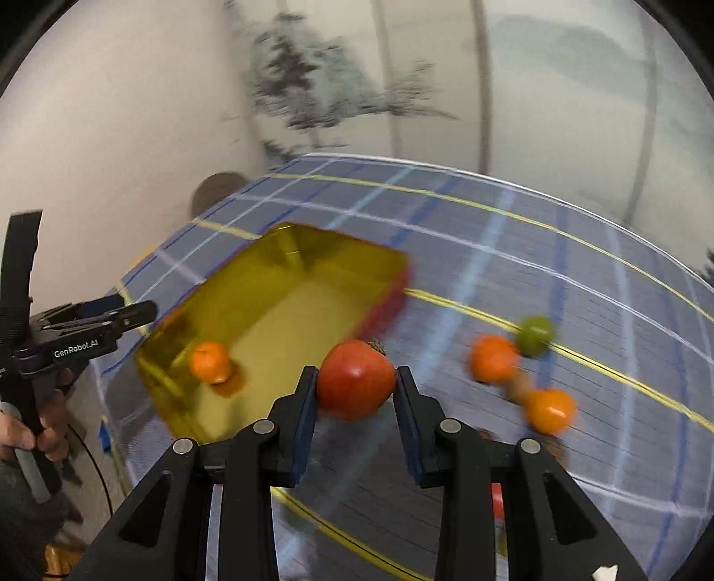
(1) Camera-to-red-orange tomato @ (355,378) range?
[A] 0.101 metres [B] 0.054 metres
Solution: A
(2) teleop here, will the red-orange tomato @ (355,378) fit between the pads at 0.05 metres open?
[A] No [B] Yes
Solution: B
(3) What is the Euclidean distance between the red-orange tomato @ (355,378) and the green tomato @ (536,334)?
[A] 0.102 metres [B] 0.164 metres [C] 0.064 metres
Solution: B
(4) At what distance from the camera does the green tomato @ (536,334) appear?
[A] 0.181 metres [B] 0.795 metres [C] 0.379 metres
Solution: A
(5) How far off is the orange @ (494,355) from whoever took this picture?
[A] 0.332 metres [B] 1.157 metres [C] 0.178 metres [D] 0.620 metres
Solution: C
